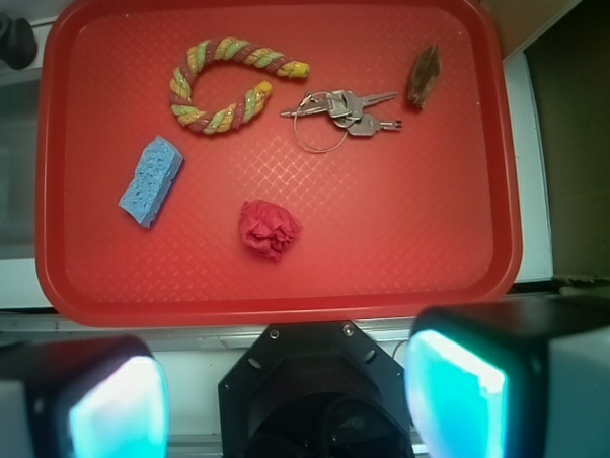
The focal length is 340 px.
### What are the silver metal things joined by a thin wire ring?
They are a bunch of keys.

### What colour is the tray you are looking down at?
The tray is red.

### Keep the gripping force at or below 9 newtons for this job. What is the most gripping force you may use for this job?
9 newtons

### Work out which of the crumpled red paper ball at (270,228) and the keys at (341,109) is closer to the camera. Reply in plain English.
The crumpled red paper ball.

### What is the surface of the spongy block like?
It is dotted with small holes.

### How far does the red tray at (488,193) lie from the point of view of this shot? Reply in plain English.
The camera is 308 mm from the red tray at (488,193).

